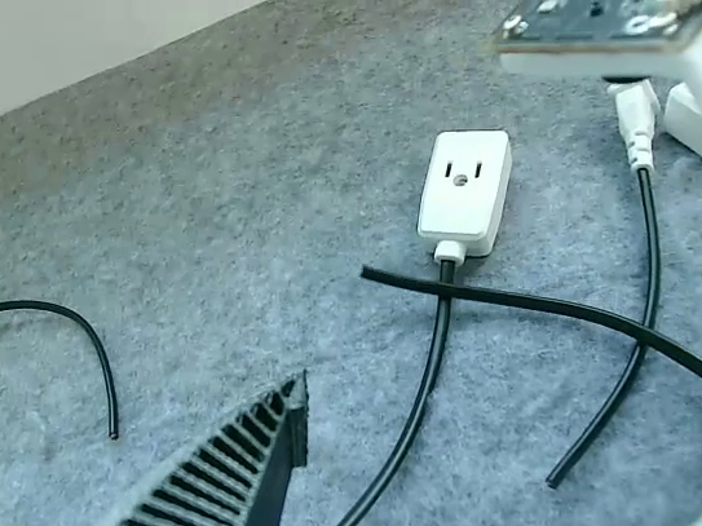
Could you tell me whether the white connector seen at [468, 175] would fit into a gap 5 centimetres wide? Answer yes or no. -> Yes
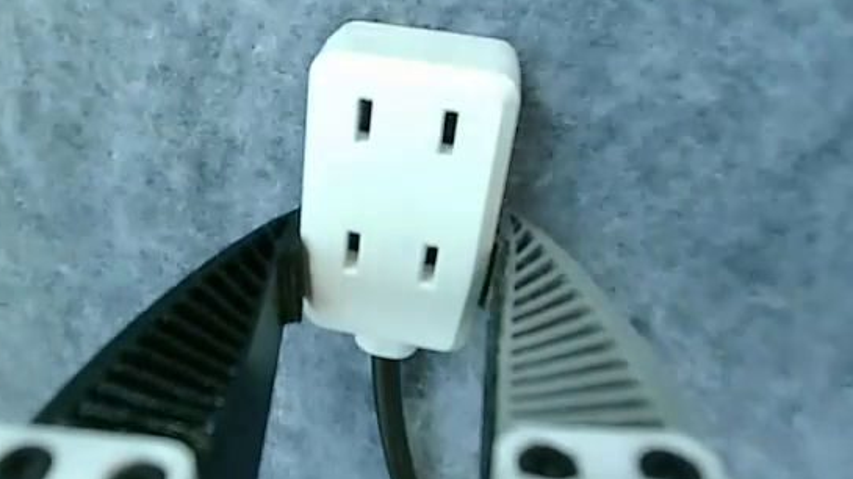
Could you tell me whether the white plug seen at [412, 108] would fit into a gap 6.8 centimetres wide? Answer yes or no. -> Yes
